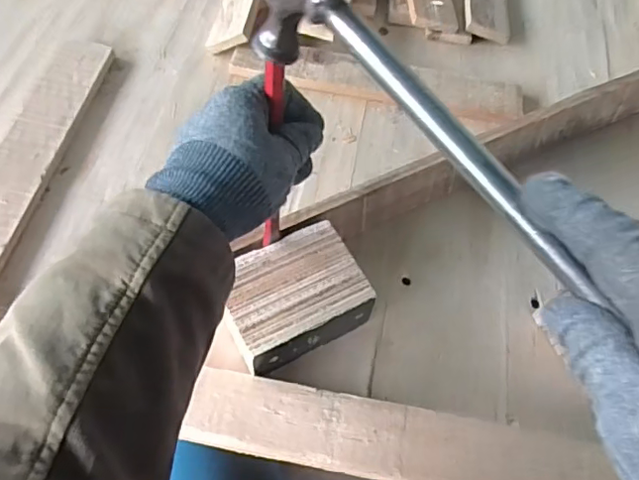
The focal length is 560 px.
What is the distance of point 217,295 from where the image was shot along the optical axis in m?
0.329

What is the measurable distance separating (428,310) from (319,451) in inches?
6.66

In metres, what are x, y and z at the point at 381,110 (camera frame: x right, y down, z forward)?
(0.075, -0.155, 0.670)

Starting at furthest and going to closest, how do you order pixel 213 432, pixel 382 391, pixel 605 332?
1. pixel 382 391
2. pixel 213 432
3. pixel 605 332

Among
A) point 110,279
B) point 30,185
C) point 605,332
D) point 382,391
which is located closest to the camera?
point 605,332

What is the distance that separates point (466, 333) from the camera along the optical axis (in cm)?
52.3

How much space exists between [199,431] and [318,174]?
0.957 ft

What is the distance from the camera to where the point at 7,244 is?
20.91 inches

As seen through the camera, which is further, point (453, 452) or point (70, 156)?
point (70, 156)

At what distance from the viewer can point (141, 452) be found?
27.1cm

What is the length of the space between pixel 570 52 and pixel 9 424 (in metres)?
0.770

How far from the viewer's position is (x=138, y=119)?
0.641 m

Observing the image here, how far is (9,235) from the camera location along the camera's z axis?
1.752 ft

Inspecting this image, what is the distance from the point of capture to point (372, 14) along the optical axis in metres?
0.736

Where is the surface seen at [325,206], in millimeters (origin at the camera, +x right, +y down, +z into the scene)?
(6, -31, 522)

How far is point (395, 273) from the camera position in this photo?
1.823 ft

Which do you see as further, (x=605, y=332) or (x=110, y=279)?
(x=110, y=279)

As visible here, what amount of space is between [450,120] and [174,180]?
16.0 centimetres

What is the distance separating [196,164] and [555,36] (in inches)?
25.06

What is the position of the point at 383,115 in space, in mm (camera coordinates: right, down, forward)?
(77, -148, 667)

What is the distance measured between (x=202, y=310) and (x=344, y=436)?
203mm

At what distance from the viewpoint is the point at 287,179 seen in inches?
13.93

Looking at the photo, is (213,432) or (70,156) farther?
(70,156)
